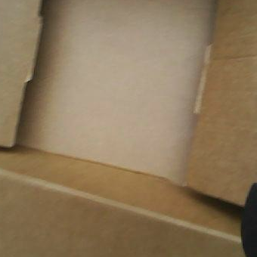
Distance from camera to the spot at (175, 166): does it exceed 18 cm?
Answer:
Yes
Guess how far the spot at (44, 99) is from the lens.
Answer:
36.1 cm
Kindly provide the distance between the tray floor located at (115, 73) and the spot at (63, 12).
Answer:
8.2 cm
